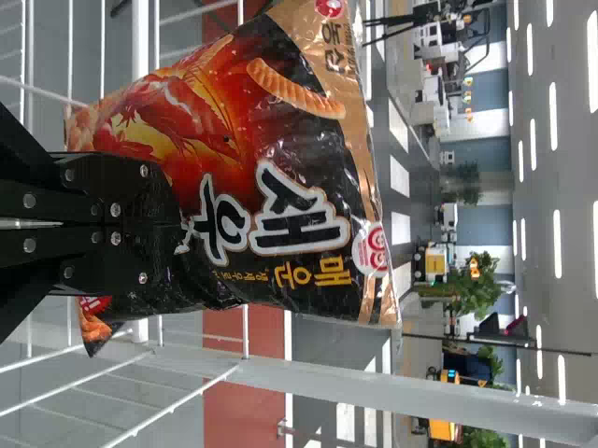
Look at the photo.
In the comparison between the spot at pixel [382, 168] and the spot at pixel [554, 429], the closer to the camera is the spot at pixel [554, 429].
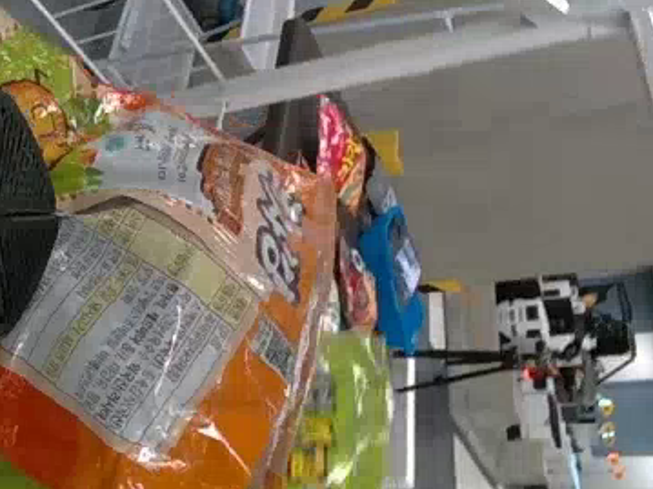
In the comparison between the spot at pixel [350, 193] and the spot at pixel [375, 428], the closer to the camera is the spot at pixel [375, 428].
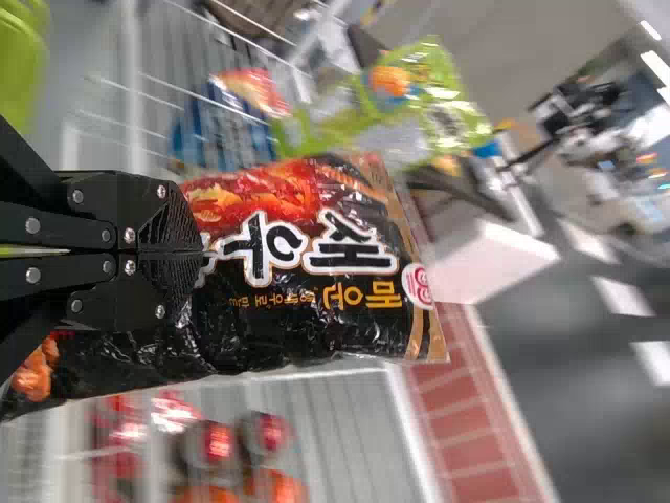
In the comparison between the spot at pixel [179, 288] and the spot at pixel [139, 314], the closer to the camera is the spot at pixel [139, 314].
